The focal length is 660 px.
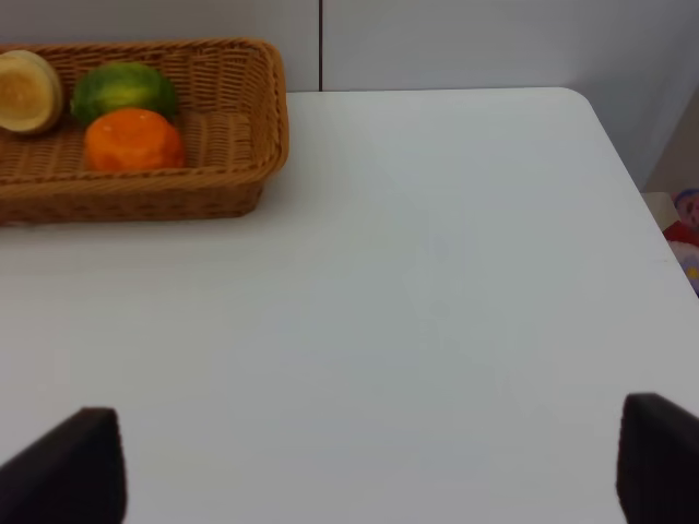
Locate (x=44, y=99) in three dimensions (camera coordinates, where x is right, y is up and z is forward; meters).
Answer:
(-0.253, 0.139, 0.555)

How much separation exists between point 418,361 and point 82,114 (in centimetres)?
34.4

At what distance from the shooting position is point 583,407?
0.43m

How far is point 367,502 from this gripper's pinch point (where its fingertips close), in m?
0.28

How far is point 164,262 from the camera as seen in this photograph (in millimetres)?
508

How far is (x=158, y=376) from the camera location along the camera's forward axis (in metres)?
0.44

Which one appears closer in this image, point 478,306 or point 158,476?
point 158,476

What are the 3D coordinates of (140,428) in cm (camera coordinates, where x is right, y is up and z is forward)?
(-12.8, -10.0, 40.9)

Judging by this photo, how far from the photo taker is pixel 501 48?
66.0cm

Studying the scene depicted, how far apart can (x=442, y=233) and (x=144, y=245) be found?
0.783 feet

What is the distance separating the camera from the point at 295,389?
431 millimetres

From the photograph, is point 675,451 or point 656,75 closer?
point 675,451

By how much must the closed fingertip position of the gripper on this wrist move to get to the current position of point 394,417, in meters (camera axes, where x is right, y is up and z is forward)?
(0.025, -0.065, 0.298)

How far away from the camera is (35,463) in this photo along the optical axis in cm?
9.5

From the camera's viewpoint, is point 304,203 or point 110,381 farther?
point 304,203

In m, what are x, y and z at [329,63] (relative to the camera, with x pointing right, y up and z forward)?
(-0.019, 0.202, 0.659)

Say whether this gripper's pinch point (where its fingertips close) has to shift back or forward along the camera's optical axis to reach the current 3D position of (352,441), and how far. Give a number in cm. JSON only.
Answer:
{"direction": "forward", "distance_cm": 28.6}

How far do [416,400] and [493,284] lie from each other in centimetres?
12.2

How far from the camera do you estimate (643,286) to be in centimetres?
50.2

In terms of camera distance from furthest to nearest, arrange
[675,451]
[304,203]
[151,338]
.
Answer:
[304,203], [151,338], [675,451]

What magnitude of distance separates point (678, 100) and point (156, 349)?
1.993 ft

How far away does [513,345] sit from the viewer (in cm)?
46.0

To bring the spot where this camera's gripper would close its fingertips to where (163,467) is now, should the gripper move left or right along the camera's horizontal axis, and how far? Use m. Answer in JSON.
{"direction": "left", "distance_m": 0.114}

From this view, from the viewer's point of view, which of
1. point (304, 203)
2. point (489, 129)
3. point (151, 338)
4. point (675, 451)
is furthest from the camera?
point (489, 129)

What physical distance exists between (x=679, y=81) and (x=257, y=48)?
446 mm

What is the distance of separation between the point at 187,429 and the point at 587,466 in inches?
9.59

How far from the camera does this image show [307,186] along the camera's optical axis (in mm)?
576
